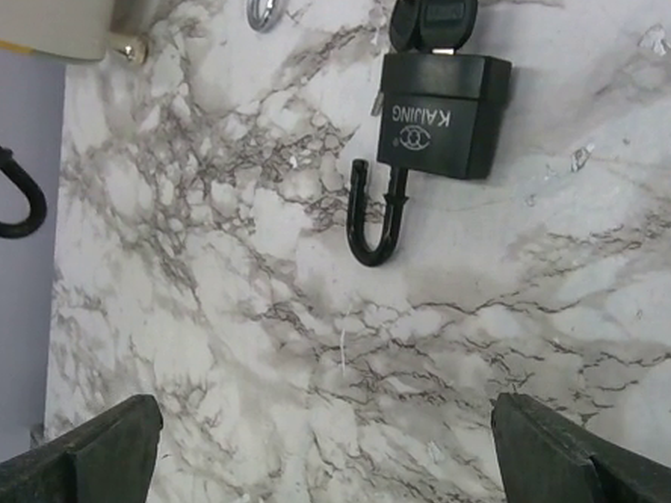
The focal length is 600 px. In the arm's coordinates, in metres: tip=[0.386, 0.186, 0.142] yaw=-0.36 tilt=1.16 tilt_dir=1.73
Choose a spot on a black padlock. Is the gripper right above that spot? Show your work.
Black padlock: at (440, 109)
Going straight down, the gripper lands at: (571, 384)
Gap right in the image ≈ -0.037 m
Gap up in the image ≈ 0.112 m
Image right, in the arm's axes = (cos(yaw), sin(yaw)) = (cos(-0.36), sin(-0.36)) = (0.936, -0.352)
Image up, in the arm's axes = (-sin(yaw), cos(yaw)) = (0.352, 0.936)
Move = gap right × image right + gap up × image up = -0.037 × (0.936, -0.352) + 0.112 × (0.352, 0.936) = (0.005, 0.118) m
New position = tip + move = (0.386, 0.186) + (0.005, 0.118) = (0.391, 0.304) m
Distance to move = √(0.005² + 0.118²) = 0.118 m
Lined up (within 0.02 m)? 0.118 ≥ 0.02, so no
